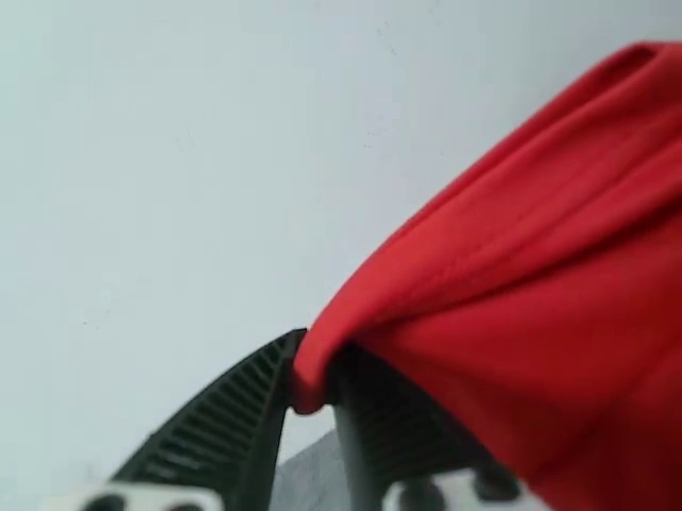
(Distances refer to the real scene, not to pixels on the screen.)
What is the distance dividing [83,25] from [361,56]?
142 mm

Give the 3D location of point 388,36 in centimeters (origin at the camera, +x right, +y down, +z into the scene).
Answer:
(2.6, -11.7, 25.7)

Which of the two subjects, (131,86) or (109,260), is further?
(109,260)

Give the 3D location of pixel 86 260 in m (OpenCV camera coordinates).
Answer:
(-0.150, 0.002, 0.287)

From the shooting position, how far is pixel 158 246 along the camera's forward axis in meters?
0.286

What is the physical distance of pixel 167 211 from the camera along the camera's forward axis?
282 millimetres

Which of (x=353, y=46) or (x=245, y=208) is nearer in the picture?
(x=353, y=46)

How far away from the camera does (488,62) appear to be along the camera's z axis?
0.860 feet

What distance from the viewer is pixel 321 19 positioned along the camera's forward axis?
0.827ft

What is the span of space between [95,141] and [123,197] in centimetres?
3.3

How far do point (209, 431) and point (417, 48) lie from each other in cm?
23.2

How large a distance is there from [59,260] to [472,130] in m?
0.252

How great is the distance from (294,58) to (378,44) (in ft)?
0.148

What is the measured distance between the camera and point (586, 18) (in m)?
0.257

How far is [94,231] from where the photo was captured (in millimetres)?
282

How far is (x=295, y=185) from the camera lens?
0.915 ft

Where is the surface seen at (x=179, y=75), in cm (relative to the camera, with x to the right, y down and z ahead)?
(-8.5, -9.6, 25.5)

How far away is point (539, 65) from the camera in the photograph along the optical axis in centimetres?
26.2

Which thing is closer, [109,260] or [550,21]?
[550,21]

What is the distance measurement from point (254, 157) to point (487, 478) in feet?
0.750

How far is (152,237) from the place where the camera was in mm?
285
